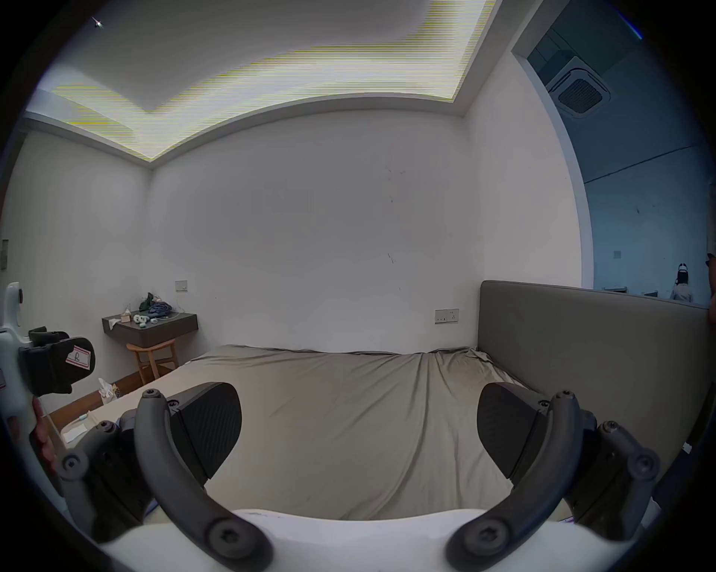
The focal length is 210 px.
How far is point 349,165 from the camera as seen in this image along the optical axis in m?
1.34

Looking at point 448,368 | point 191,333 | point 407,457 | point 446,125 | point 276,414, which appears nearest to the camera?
point 407,457

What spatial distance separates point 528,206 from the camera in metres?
0.80

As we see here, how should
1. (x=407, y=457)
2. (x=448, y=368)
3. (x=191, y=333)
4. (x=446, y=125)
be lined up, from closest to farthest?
(x=407, y=457)
(x=448, y=368)
(x=446, y=125)
(x=191, y=333)

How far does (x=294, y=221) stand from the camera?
54.48 inches

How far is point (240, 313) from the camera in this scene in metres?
1.45

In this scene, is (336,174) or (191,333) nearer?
(336,174)

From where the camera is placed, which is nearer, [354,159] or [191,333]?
[354,159]

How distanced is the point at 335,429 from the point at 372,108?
6.644ft

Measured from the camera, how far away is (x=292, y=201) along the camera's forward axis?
137.4cm

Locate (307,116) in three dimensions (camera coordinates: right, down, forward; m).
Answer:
(-0.409, -1.370, 1.319)

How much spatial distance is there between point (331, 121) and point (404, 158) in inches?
25.90

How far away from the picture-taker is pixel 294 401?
0.82 metres

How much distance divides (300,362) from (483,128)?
2.02m

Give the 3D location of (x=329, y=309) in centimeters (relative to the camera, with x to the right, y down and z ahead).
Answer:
(-19.4, 15.3, 141.3)

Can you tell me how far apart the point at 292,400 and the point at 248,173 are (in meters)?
1.60

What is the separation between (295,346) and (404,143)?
168.4 cm

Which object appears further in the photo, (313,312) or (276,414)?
(313,312)

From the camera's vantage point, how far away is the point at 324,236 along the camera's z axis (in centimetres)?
138.0

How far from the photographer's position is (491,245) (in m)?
1.22

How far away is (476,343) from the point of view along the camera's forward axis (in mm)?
1377

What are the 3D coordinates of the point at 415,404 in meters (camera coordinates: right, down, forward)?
(0.245, 0.503, 0.796)

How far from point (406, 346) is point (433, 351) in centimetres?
20.2
